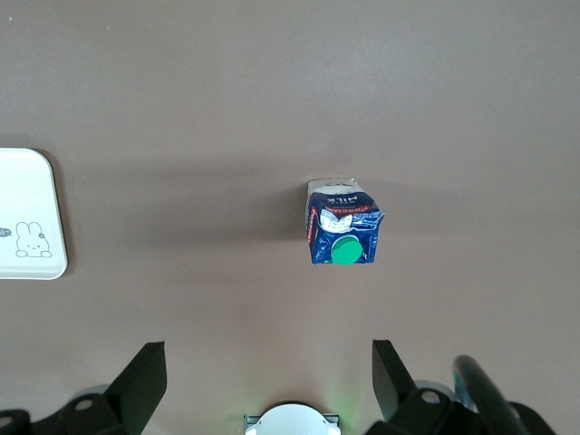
which is deeper the spot at pixel (321, 16) or the spot at pixel (318, 290) the spot at pixel (318, 290)
which is deeper the spot at pixel (178, 188) or the spot at pixel (63, 370) the spot at pixel (63, 370)
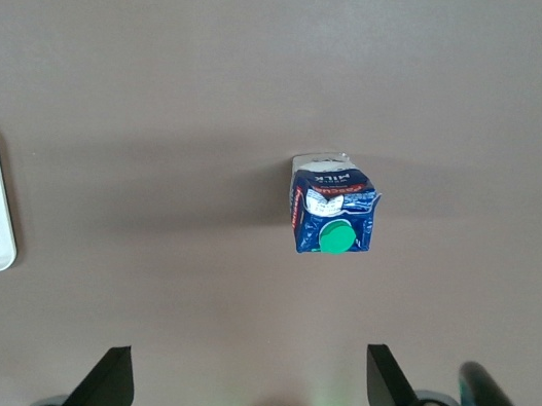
which is deeper the spot at pixel (339, 85) or the spot at pixel (279, 369) the spot at pixel (279, 369)
which is deeper the spot at pixel (297, 228) or the spot at pixel (454, 13) the spot at pixel (454, 13)
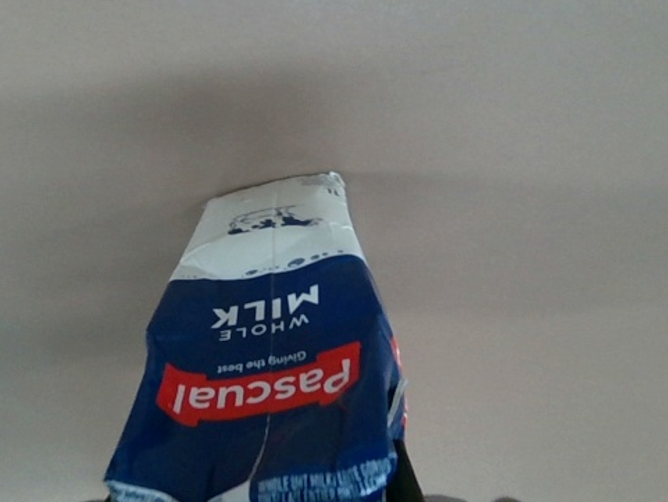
which is deeper the spot at pixel (593, 309) or the spot at pixel (177, 428) the spot at pixel (593, 309)
which is deeper the spot at pixel (546, 242) or the spot at pixel (85, 79) the spot at pixel (546, 242)
